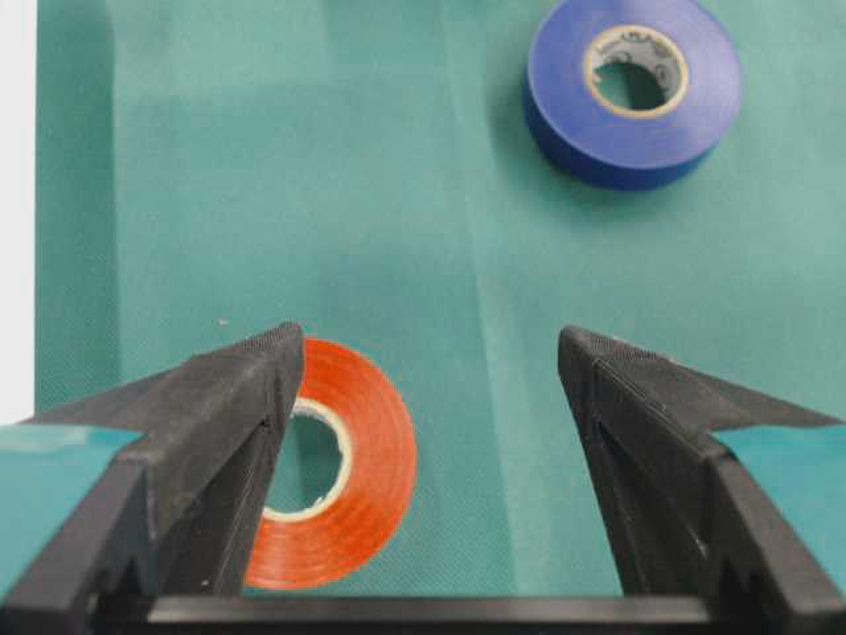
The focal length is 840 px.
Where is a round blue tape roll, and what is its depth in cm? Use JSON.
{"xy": [617, 148], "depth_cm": 28.7}
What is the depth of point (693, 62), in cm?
29.8
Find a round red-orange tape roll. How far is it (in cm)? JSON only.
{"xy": [309, 548], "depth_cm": 24.3}
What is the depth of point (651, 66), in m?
0.313
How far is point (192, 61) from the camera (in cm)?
31.2
